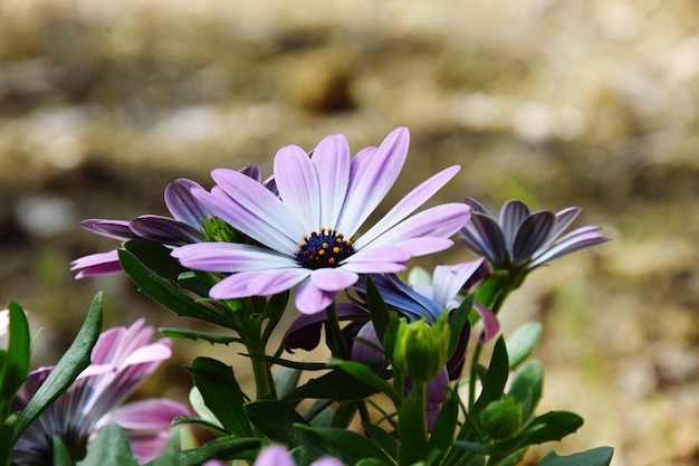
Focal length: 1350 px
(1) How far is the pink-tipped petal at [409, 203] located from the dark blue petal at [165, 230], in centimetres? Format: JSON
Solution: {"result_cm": 4.9}
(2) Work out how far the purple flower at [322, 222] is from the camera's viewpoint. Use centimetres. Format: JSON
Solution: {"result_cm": 28.5}
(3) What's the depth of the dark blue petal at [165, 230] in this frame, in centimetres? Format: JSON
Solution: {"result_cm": 27.0}
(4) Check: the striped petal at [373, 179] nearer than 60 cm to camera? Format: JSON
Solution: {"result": true}
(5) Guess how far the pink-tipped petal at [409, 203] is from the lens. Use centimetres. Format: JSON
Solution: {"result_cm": 27.1}
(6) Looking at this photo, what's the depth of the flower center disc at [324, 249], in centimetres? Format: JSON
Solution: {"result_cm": 27.3}
